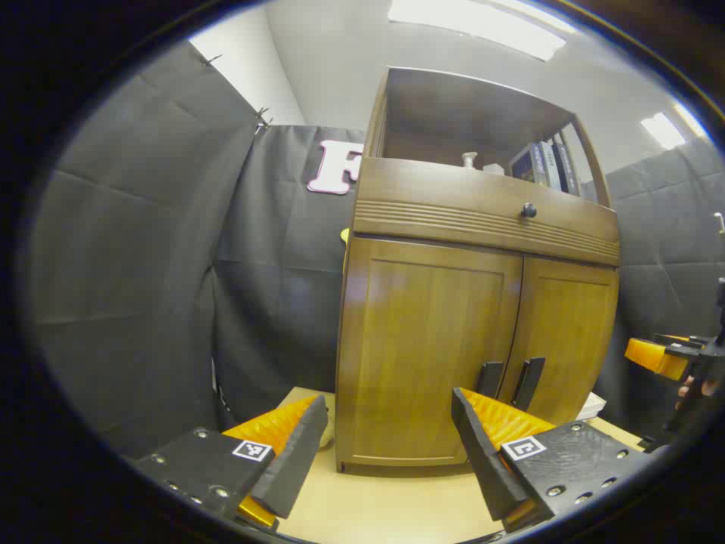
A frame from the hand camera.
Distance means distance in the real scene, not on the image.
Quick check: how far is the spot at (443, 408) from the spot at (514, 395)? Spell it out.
Thirteen centimetres
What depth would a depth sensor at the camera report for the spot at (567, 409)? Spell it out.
Twenty-nine centimetres
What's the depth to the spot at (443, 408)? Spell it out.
Thirty-two centimetres
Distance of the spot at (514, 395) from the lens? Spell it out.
Thirty centimetres
